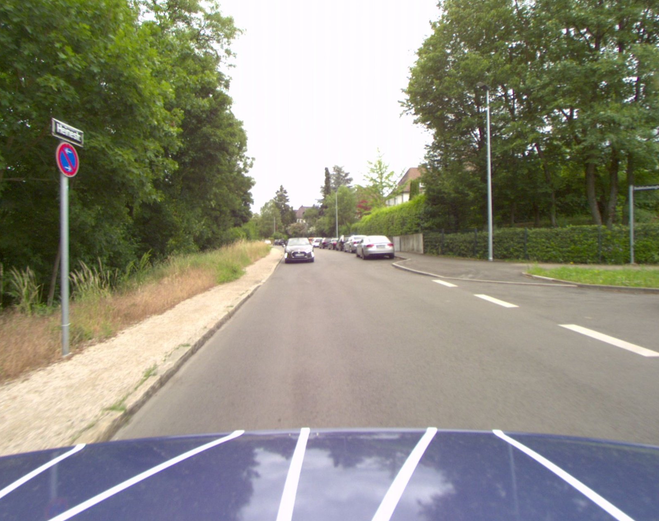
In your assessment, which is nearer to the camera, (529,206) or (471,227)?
(529,206)

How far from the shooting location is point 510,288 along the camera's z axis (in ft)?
35.2

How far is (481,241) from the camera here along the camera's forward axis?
18.5 metres

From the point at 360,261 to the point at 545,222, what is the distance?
434 inches

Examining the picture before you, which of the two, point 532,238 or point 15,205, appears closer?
point 15,205

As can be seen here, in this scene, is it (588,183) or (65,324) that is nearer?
(65,324)

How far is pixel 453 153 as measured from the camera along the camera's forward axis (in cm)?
2502

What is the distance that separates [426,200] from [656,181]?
35.6ft

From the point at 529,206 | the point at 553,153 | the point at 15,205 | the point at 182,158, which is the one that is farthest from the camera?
the point at 553,153

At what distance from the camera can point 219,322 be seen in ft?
22.8

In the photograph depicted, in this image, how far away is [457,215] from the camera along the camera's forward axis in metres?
22.8

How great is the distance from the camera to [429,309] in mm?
8376

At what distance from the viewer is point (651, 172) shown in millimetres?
18783

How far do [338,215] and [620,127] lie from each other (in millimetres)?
44477

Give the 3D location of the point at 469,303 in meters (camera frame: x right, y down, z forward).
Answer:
(3.14, 0.97, 8.82)

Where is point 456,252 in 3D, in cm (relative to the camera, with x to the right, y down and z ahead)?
(657, -47, 2006)

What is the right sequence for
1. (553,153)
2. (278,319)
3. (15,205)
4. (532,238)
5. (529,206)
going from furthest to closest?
(553,153)
(529,206)
(532,238)
(15,205)
(278,319)

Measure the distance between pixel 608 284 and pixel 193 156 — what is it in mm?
16818

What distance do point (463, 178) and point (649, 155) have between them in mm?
7186

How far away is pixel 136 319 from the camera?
6.91 meters

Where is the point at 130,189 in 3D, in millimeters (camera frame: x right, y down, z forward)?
(-5143, -1822, 9257)

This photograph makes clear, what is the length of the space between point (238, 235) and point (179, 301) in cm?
2233

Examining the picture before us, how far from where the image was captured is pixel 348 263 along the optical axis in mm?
21260
